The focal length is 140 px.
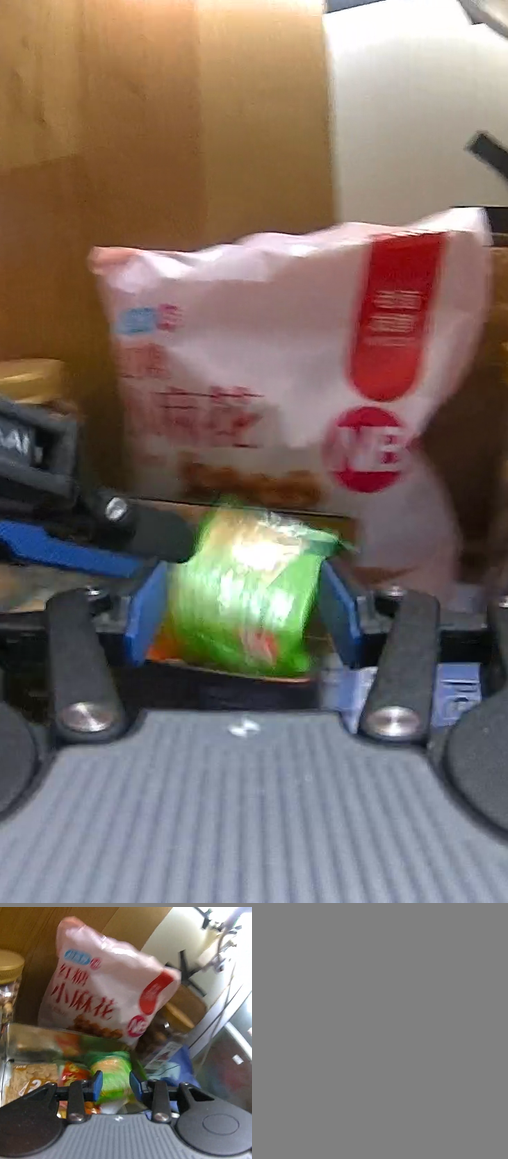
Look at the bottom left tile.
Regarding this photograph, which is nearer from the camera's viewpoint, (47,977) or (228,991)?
(47,977)

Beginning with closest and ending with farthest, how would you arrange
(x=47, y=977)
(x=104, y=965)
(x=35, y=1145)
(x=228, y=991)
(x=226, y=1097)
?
1. (x=35, y=1145)
2. (x=104, y=965)
3. (x=47, y=977)
4. (x=226, y=1097)
5. (x=228, y=991)

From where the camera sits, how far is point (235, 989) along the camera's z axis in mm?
429

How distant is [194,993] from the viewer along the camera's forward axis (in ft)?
1.239

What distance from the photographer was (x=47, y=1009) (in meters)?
0.196

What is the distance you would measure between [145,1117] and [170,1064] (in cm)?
39.8

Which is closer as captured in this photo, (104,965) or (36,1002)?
(104,965)

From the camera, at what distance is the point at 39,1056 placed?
196mm

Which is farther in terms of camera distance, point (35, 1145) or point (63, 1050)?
point (63, 1050)

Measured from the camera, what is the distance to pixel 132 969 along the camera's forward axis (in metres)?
0.202

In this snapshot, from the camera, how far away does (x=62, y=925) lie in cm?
14.2

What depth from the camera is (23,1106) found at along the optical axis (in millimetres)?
54

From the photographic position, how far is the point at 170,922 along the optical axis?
0.727 ft

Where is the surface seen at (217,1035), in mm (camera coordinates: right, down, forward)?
(361, 6, 487)

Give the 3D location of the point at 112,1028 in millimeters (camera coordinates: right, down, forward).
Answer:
(-22, -8, 231)

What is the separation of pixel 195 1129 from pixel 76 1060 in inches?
8.67

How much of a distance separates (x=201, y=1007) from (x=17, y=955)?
1.671 ft

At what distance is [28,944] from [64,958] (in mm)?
76

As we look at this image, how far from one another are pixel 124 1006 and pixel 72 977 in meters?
0.092

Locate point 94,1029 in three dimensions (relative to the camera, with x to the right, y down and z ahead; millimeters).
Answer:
(-48, -6, 222)

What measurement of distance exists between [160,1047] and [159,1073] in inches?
4.07

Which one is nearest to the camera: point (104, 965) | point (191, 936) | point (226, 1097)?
point (104, 965)

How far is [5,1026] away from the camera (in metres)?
0.130
